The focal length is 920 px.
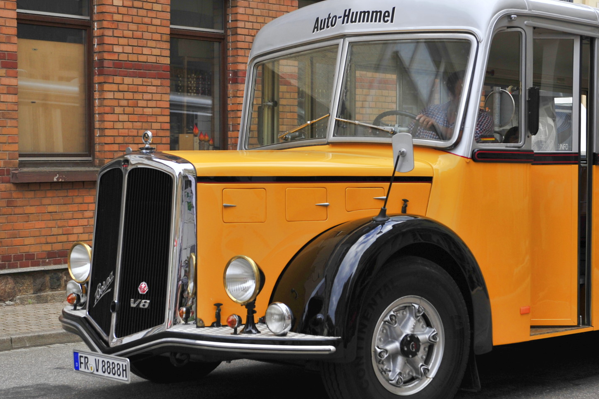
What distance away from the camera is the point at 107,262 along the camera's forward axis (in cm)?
529

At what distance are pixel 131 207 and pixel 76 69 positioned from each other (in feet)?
20.6

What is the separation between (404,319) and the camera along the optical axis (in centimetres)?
508

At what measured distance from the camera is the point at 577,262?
6.21 meters

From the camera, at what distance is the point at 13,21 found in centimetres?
1000

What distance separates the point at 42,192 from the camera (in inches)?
402

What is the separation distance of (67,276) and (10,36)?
2718 mm

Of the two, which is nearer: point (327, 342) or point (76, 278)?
point (327, 342)

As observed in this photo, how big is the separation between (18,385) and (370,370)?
2822 mm

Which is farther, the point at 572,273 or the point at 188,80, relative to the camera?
the point at 188,80

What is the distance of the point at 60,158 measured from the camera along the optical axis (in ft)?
35.1

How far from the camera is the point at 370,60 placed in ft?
19.5

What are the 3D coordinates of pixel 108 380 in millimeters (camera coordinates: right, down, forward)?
(-1353, 1282, 6469)

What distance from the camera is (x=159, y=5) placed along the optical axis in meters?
11.3

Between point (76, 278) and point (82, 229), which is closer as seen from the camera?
point (76, 278)

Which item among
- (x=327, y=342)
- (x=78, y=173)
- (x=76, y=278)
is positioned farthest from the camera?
(x=78, y=173)

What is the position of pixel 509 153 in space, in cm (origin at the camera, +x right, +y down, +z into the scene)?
(131, -29, 576)

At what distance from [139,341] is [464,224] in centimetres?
205

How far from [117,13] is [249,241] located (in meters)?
6.76

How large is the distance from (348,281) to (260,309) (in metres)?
0.52

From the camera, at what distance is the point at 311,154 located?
5.65 m

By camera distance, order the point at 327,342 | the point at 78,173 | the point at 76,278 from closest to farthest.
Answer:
the point at 327,342, the point at 76,278, the point at 78,173

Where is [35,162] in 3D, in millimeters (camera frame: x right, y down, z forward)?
(-3014, -421, 10434)
